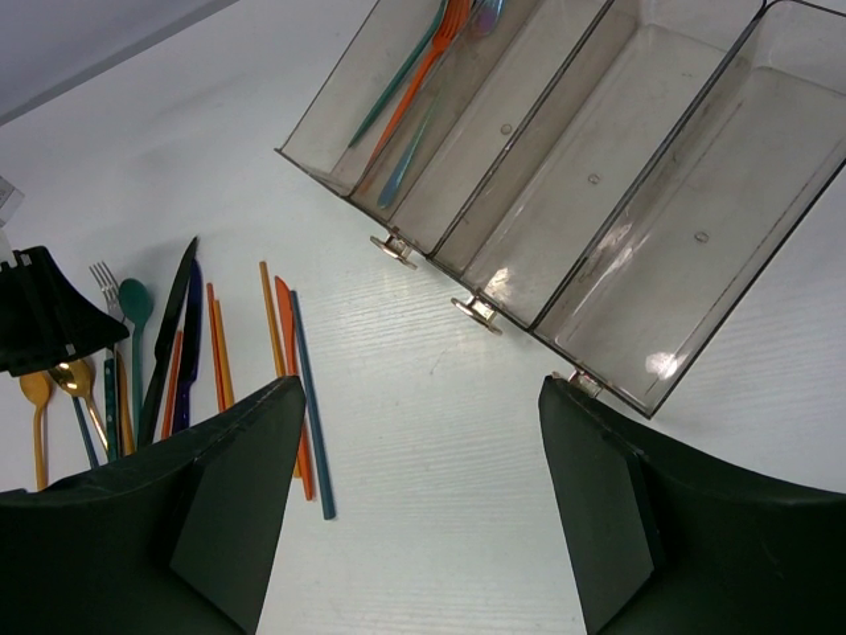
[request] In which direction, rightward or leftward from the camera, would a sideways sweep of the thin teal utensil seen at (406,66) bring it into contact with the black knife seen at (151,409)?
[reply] leftward
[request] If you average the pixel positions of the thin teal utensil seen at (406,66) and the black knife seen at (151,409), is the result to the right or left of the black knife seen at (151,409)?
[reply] right
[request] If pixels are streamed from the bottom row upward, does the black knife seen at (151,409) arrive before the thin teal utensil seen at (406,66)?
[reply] yes
